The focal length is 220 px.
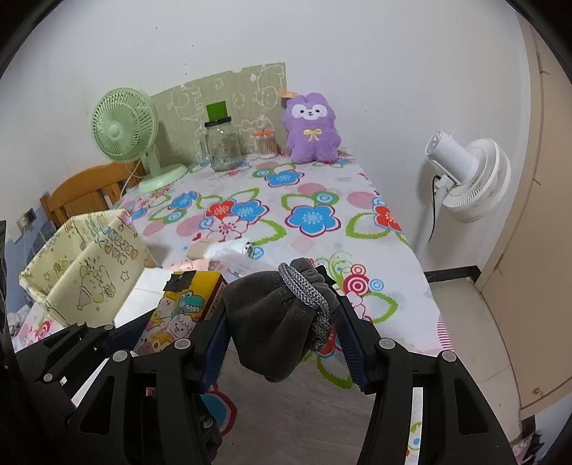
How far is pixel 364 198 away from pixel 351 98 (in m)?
0.397

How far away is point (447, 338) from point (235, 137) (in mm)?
594

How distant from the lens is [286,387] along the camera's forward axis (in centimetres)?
14.6

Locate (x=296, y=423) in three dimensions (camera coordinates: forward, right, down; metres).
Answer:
(0.122, 0.009, 0.131)

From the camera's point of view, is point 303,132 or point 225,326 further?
point 303,132

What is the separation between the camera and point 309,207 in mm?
346

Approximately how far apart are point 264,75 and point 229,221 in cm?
47.6

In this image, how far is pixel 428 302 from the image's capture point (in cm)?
18.6

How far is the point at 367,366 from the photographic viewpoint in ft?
0.222

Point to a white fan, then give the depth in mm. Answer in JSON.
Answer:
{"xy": [468, 179], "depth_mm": 439}

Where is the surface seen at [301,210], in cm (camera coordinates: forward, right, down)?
(34.4, 2.8, -5.5)

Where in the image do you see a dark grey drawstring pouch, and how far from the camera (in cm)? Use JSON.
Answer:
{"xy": [275, 322], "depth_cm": 9.2}

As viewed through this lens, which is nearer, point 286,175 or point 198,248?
point 198,248

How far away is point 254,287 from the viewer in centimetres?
10.5

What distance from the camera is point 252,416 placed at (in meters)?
0.129

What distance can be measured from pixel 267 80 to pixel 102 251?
23.73 inches

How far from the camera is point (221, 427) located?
121mm

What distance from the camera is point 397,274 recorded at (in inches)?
8.71

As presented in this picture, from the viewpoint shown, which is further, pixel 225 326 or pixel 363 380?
pixel 225 326
